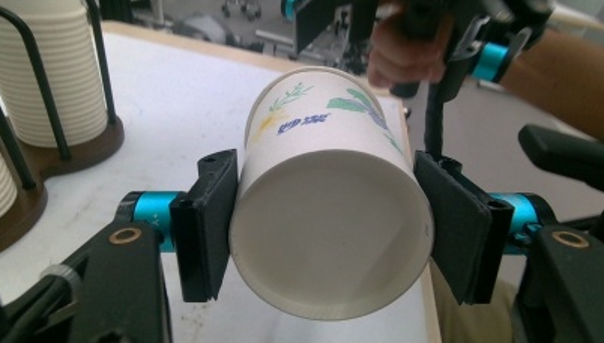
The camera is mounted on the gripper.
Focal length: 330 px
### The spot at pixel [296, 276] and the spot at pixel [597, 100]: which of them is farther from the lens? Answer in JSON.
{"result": "spot at pixel [597, 100]"}

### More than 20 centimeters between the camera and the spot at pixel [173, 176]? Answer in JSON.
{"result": true}

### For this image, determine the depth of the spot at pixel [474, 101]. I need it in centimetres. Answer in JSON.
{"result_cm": 240.0}

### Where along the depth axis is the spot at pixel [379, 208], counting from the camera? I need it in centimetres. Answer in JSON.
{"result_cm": 7.9}

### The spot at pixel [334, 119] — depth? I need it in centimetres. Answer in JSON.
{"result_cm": 8.8}

